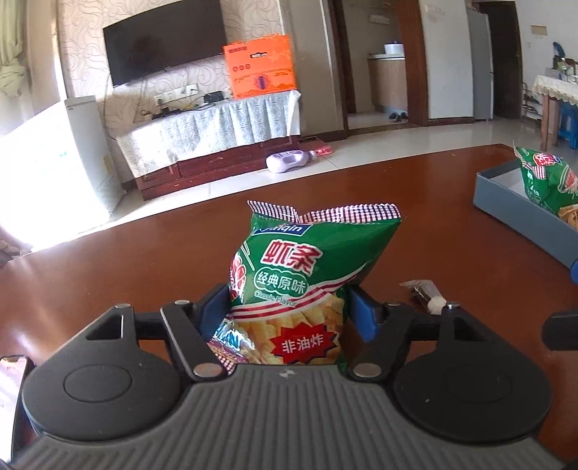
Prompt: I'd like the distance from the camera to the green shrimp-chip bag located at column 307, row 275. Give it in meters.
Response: 0.12 meters

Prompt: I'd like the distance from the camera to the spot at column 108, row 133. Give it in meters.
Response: 1.73 meters

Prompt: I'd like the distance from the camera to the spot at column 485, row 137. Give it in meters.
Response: 2.02 meters

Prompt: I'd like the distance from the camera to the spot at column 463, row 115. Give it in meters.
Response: 2.47 meters

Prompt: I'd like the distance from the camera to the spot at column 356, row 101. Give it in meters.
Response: 3.34 meters

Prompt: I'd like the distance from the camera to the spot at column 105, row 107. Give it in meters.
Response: 1.62 meters

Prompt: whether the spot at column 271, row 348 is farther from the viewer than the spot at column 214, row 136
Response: No

